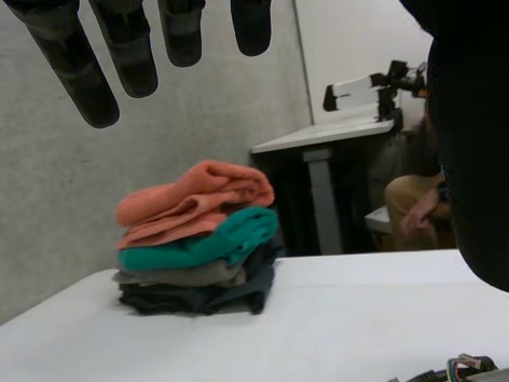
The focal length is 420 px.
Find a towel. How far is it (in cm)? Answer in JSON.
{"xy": [251, 227], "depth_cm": 62.7}
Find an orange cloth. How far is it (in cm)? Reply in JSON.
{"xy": [163, 214], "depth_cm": 61.1}
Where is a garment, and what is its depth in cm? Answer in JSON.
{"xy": [406, 190], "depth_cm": 152.2}
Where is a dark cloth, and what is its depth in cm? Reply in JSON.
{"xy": [151, 300], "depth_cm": 64.5}
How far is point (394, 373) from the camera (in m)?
0.406
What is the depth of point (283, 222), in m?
1.977
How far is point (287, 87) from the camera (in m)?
2.362
